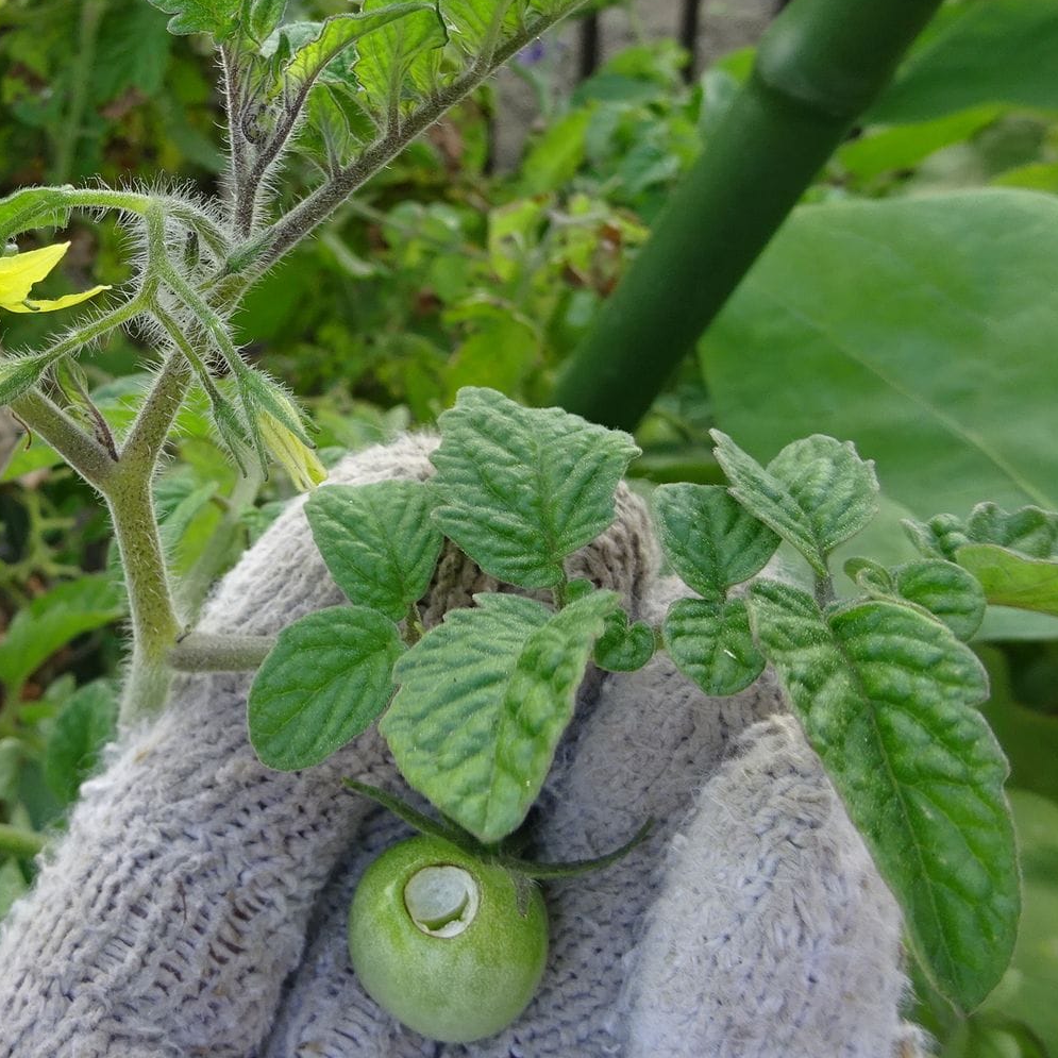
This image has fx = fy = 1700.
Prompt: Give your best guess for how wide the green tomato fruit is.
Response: 22 mm

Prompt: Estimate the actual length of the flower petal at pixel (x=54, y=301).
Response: 11 mm

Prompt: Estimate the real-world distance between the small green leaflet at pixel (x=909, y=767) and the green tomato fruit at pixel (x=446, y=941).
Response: 62 mm

